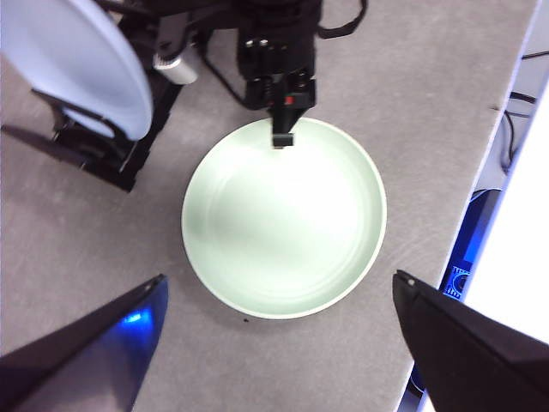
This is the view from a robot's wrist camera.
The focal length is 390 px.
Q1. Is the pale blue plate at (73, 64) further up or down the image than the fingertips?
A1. Up

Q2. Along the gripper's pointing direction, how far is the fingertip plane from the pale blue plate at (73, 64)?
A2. 32.5 cm

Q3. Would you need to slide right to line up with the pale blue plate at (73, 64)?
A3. No

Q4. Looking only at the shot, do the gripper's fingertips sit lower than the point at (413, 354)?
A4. No

